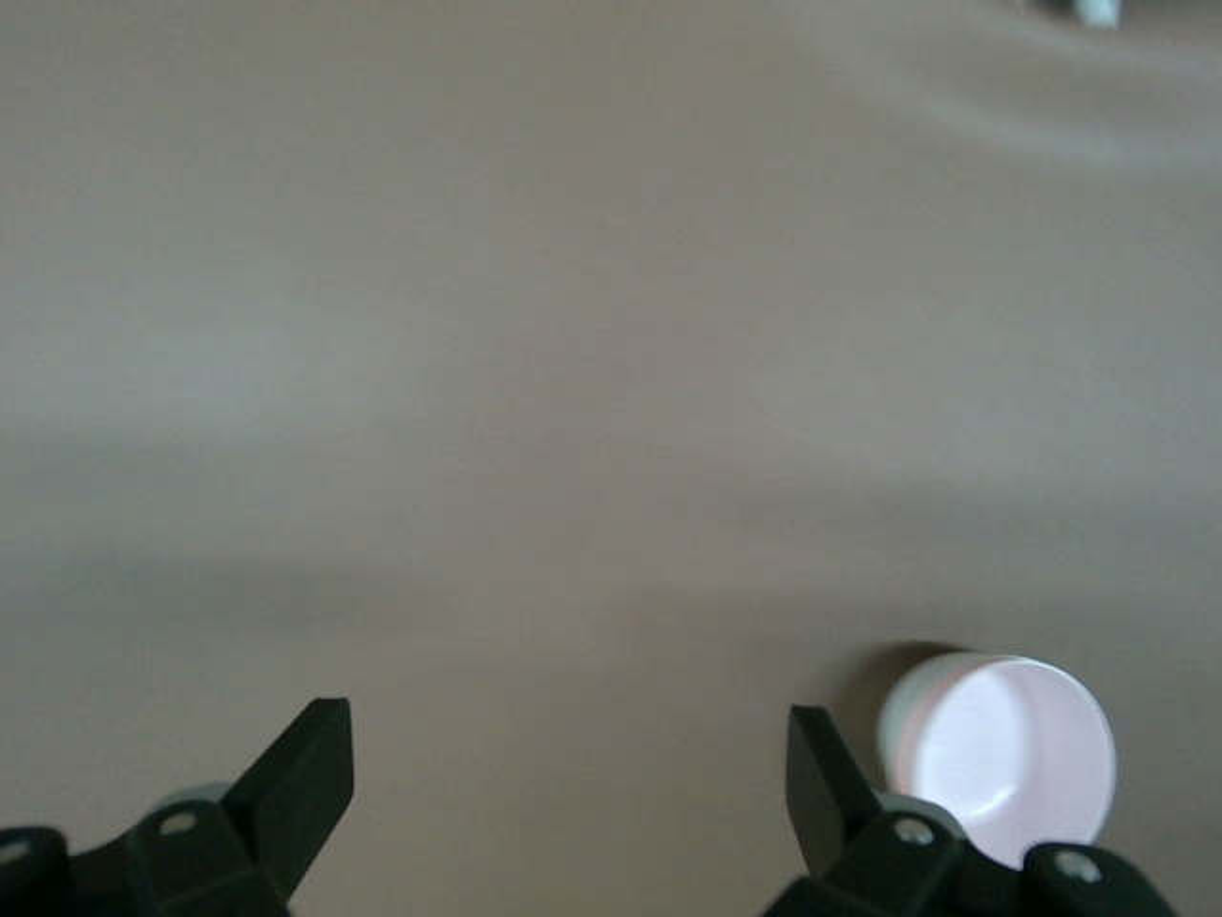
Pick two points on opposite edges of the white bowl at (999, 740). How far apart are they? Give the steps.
Real span: about 13.4 cm
Opposite edges: (902, 678), (1104, 817)
Apparent span = sqrt((1104 - 902)^2 + (817 - 678)^2) = 245 px
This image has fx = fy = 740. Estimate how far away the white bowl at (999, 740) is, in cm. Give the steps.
Distance from the camera = focal length * real span / apparent span = 740 * 13.4 / 245 = 40.5 cm
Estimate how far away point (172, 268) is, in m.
0.405
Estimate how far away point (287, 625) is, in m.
0.414
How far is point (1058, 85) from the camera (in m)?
0.429
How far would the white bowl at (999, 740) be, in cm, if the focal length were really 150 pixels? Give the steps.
Distance from the camera = focal length * real span / apparent span = 150 * 13.4 / 245 = 8.2 cm
